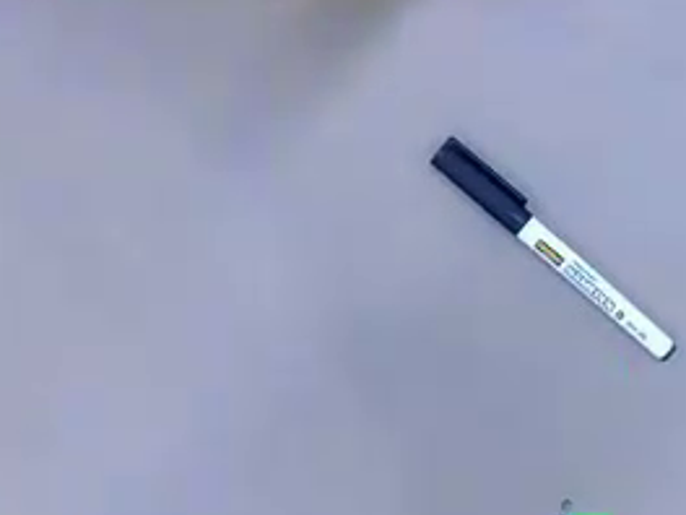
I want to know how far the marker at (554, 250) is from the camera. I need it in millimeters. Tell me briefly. The range from the camera to the marker at (554, 250) is 411 mm.
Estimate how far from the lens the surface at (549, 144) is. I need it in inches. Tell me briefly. Measured from the camera, the surface at (549, 144) is 16.3 in away.
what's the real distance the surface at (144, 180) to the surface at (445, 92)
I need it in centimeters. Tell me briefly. Taking depth into account, the surface at (144, 180) and the surface at (445, 92) are 14.9 cm apart.
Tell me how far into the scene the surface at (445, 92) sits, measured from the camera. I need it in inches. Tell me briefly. In this image, the depth of the surface at (445, 92) is roughly 16.5 in.
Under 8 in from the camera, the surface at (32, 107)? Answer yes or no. No.
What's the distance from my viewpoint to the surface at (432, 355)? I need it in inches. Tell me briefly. The distance from the camera to the surface at (432, 355) is 16.9 in.
